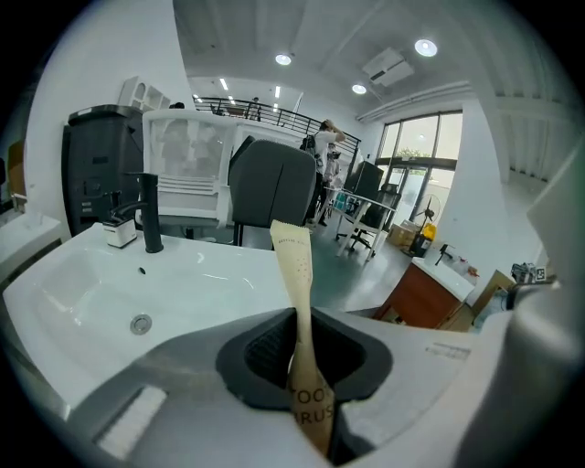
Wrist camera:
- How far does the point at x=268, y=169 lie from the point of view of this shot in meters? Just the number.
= 0.53
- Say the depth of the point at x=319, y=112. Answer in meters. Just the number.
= 4.13
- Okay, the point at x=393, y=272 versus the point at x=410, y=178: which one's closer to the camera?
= point at x=393, y=272
